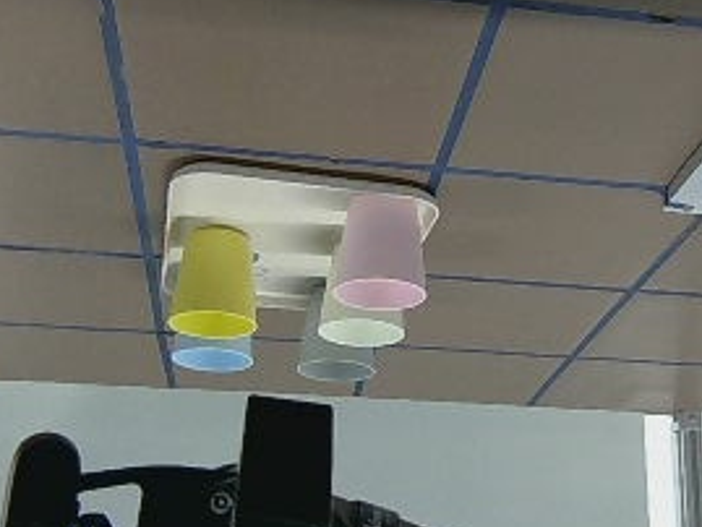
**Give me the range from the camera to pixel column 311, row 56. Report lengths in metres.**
0.802

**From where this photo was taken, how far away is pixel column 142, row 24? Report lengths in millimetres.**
777

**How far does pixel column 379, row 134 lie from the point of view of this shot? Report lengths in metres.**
0.900

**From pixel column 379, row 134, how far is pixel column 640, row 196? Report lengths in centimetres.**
23.9

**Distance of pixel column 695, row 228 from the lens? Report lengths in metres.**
1.048

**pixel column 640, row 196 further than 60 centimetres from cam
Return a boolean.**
true

